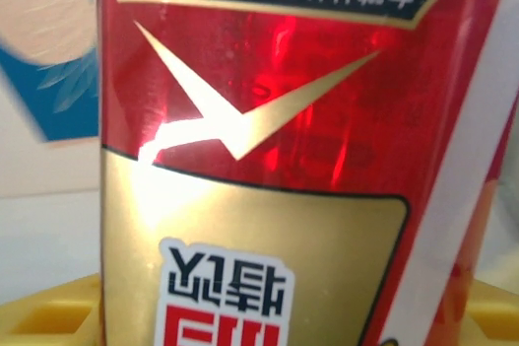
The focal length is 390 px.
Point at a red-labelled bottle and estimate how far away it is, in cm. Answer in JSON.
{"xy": [292, 155], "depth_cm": 5.3}
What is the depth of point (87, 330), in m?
0.062
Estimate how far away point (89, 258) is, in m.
0.632
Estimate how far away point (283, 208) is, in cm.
5.3
